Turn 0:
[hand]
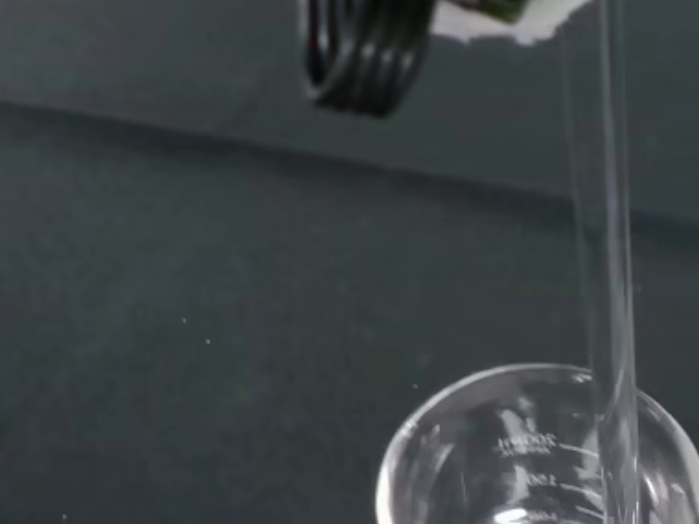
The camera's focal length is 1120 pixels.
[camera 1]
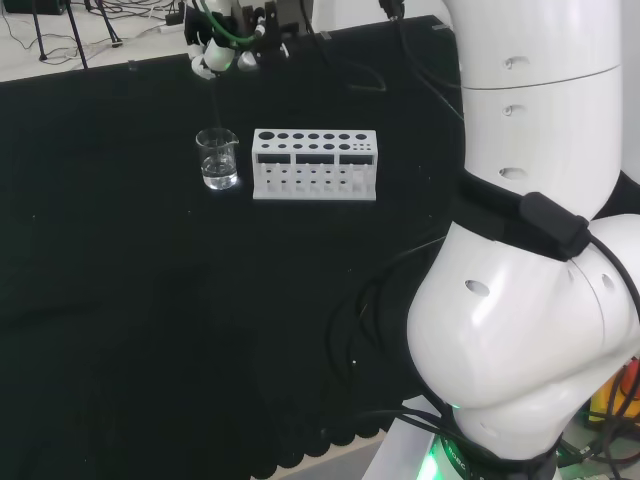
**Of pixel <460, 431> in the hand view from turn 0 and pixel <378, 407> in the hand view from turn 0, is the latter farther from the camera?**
yes

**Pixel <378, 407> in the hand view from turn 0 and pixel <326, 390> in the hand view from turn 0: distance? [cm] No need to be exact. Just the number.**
2

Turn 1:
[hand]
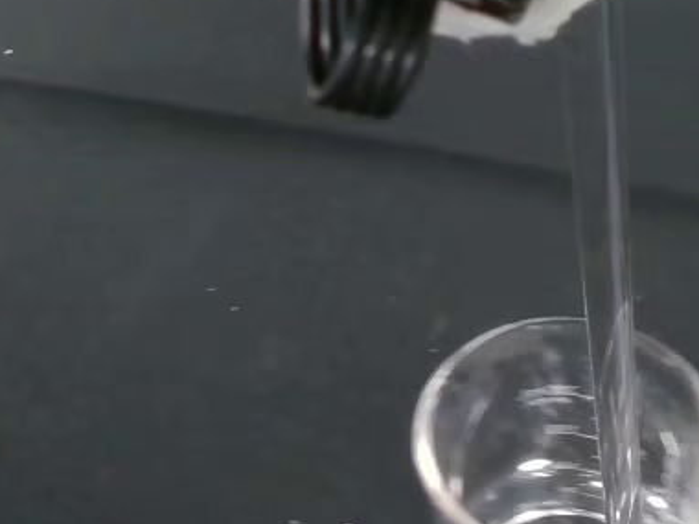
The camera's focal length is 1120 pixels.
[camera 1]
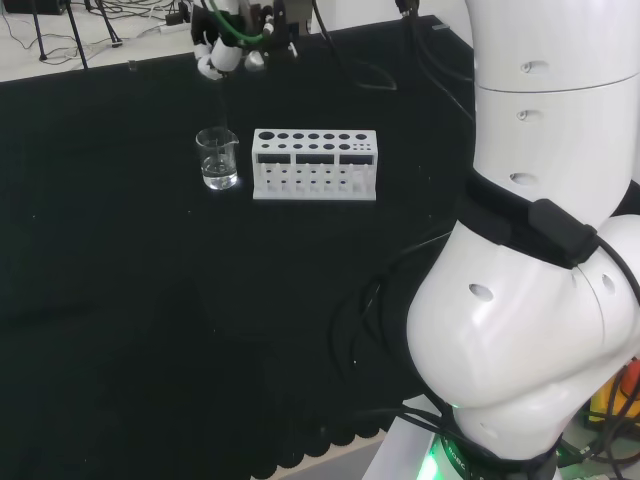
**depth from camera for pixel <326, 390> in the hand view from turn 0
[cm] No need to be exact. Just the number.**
38

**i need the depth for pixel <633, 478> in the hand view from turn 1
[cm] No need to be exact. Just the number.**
29

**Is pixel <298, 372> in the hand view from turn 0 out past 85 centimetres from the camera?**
no

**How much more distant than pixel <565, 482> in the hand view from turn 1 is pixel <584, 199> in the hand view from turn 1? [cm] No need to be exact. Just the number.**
12

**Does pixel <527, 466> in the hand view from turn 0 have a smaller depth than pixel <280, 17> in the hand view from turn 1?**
yes

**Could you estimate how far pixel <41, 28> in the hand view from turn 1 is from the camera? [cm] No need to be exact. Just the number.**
57

